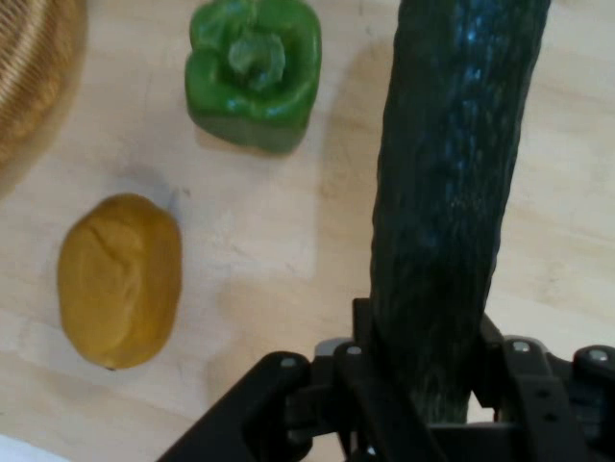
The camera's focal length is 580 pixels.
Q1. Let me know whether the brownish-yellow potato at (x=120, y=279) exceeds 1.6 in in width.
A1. Yes.

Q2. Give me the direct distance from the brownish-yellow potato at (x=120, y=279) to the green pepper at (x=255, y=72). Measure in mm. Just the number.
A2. 121

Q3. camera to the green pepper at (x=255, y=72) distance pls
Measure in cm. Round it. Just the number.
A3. 28

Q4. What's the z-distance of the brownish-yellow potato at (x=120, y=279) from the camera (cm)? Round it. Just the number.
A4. 29

